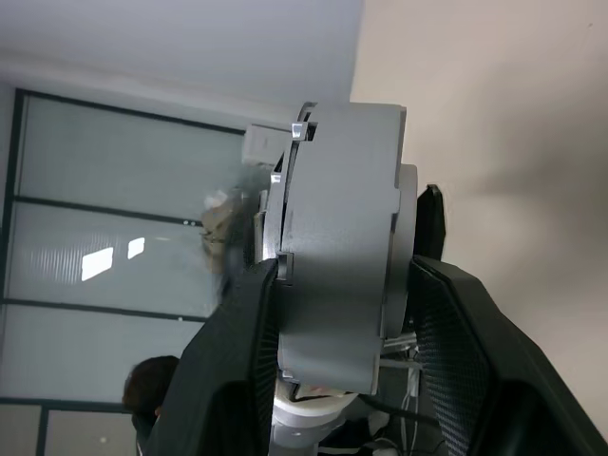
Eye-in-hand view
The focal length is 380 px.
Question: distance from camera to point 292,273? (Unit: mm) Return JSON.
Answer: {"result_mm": 89}

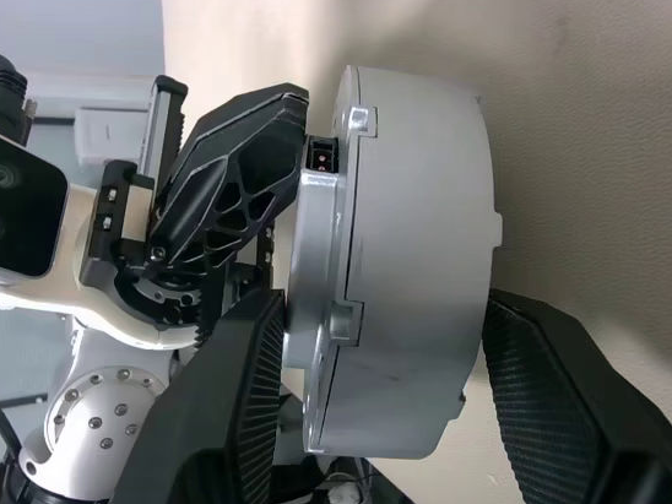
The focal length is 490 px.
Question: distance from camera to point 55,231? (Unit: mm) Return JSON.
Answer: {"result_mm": 146}

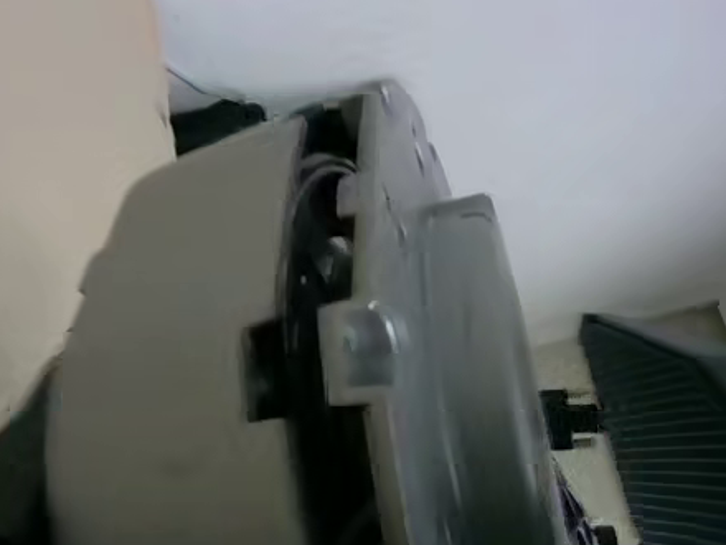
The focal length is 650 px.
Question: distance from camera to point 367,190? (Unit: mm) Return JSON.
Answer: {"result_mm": 73}

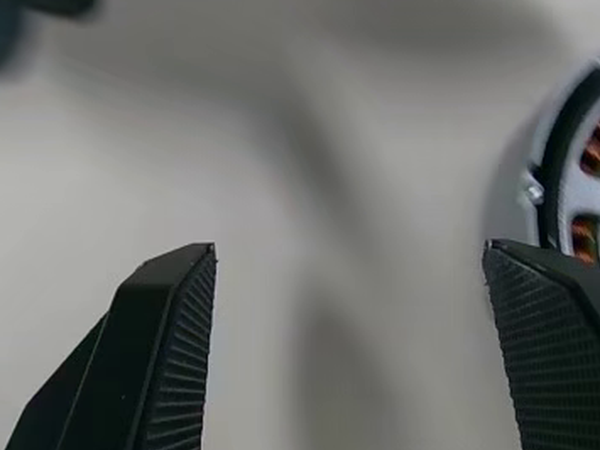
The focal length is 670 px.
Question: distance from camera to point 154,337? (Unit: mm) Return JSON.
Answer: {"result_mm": 71}

